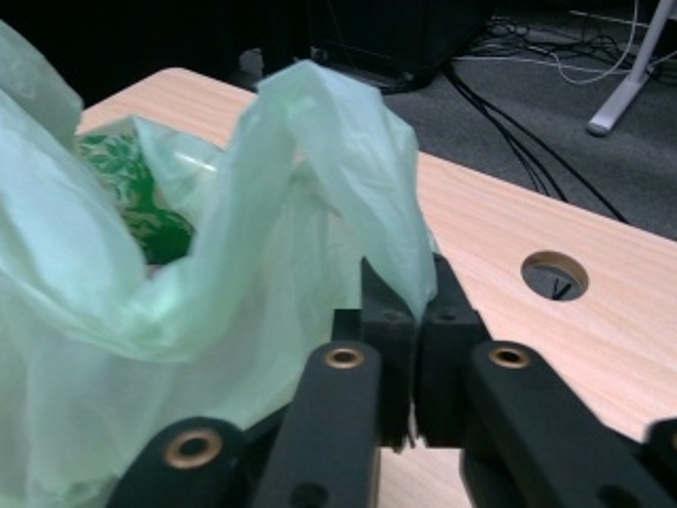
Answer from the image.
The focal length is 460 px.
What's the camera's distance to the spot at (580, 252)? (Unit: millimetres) Approx. 357 mm.
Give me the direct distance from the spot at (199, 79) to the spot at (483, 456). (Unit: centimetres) Approx. 61.7 cm.
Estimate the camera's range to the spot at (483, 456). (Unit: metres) Approx. 0.069 m.
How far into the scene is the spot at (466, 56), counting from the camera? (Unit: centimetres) Approx. 190.3 cm.
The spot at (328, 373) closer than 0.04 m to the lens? No.
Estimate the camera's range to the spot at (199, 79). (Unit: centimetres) Approx. 59.5 cm.
